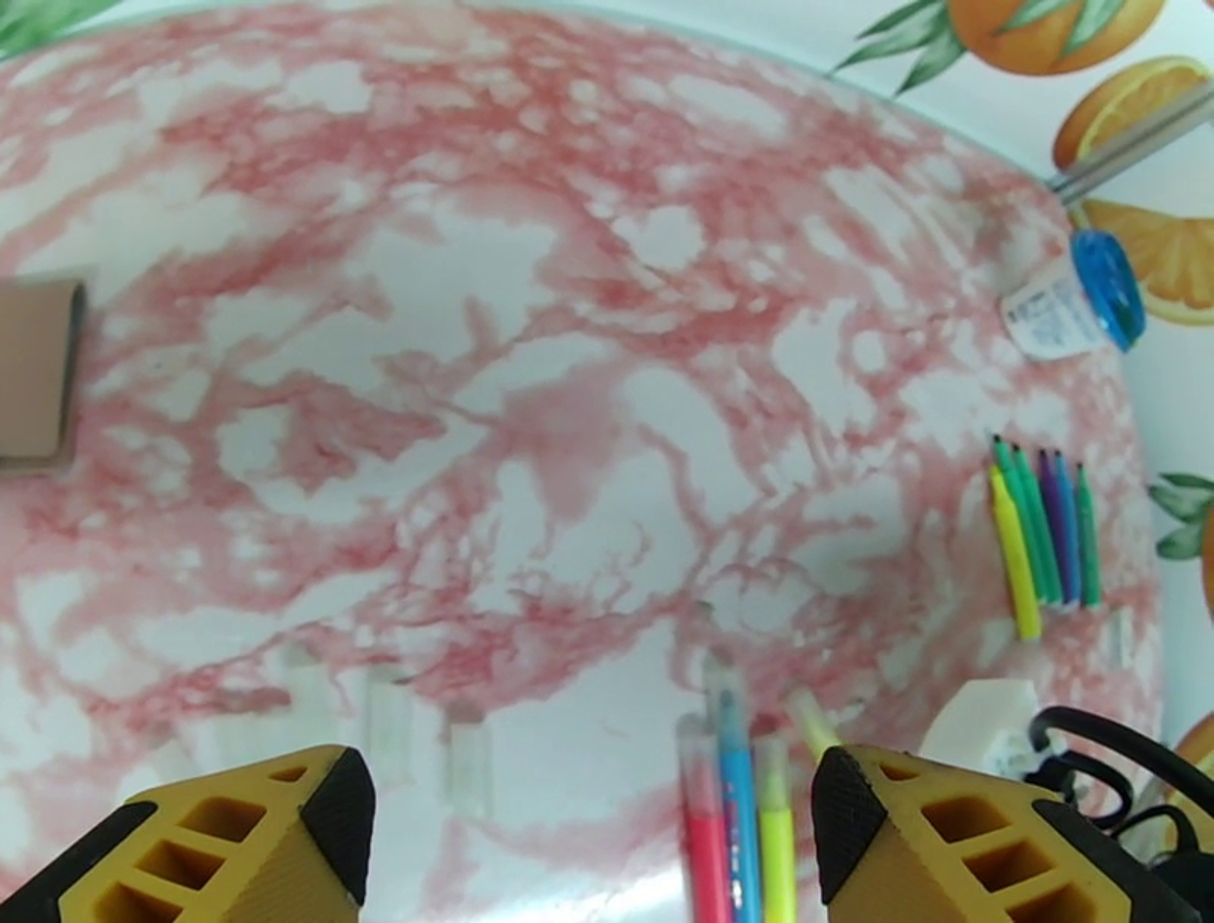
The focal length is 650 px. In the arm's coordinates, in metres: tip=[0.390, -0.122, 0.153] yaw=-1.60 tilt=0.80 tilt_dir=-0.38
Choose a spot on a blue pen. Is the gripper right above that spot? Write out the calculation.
Blue pen: pixel (730, 715)
Going straight down, the gripper lands at: (463, 699)
Gap right in the image: about 0.110 m
Gap up in the image: about -0.011 m
Image right, in the arm's axes = (cos(yaw), sin(yaw)) = (cos(-1.60), sin(-1.60)) = (-0.029, -1.000)
Image up, in the arm's axes = (-sin(yaw), cos(yaw)) = (1.000, -0.029)
Move = gap right * image right + gap up * image up = 0.110 * (-0.029, -1.000) + (-0.011) * (1.000, -0.029) = (-0.014, -0.110) m
New position = tip + move = (0.390, -0.122) + (-0.014, -0.110) = (0.376, -0.232) m
Length of the move = sqrt((-0.014)^2 + (-0.110)^2) = 0.111 m
Lined up (within 0.02 m)? 0.111 >= 0.02, so no
